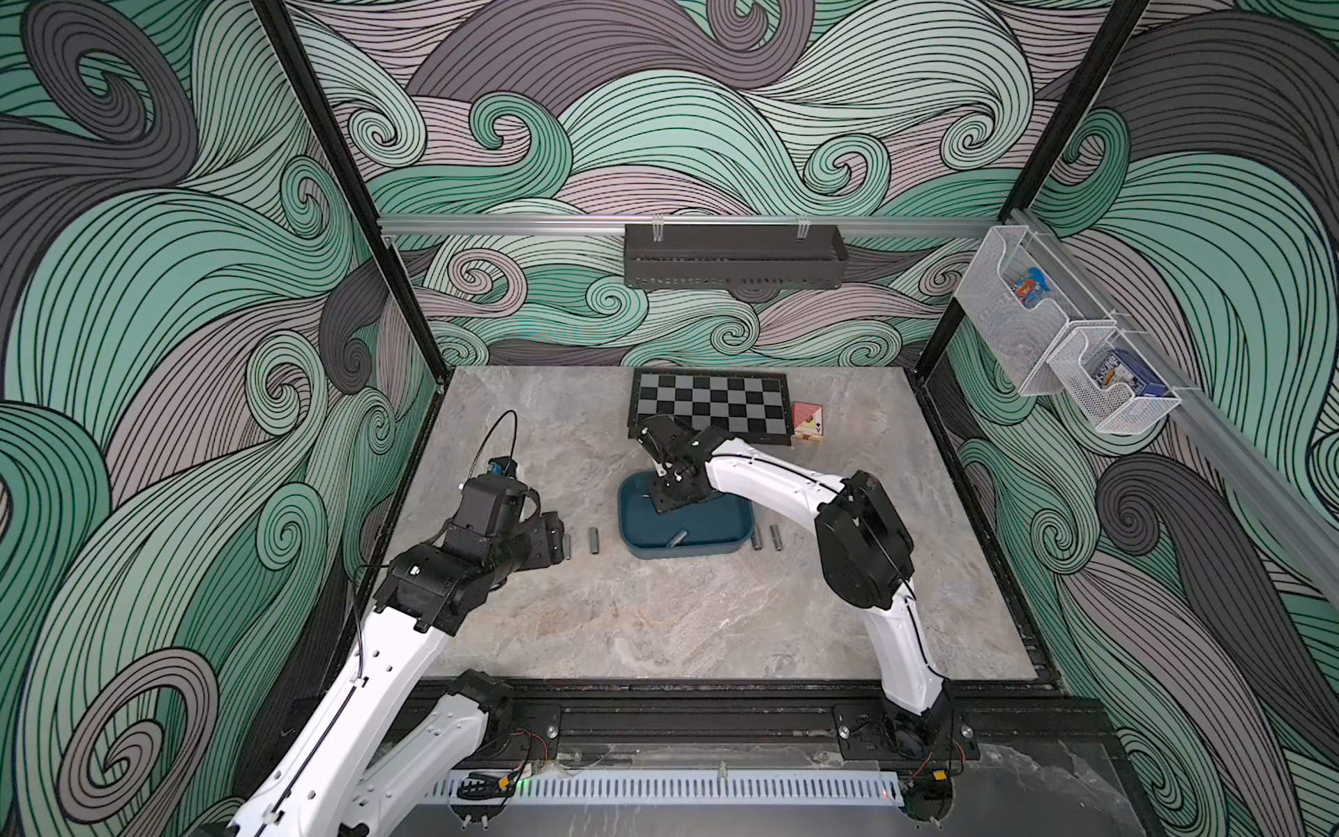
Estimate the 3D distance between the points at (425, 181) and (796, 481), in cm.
84.1
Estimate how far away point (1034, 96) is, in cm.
81.7
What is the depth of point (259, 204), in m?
0.716
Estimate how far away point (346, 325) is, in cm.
91.5
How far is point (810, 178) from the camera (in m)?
0.920
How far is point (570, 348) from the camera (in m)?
1.240
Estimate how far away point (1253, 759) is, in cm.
58.1
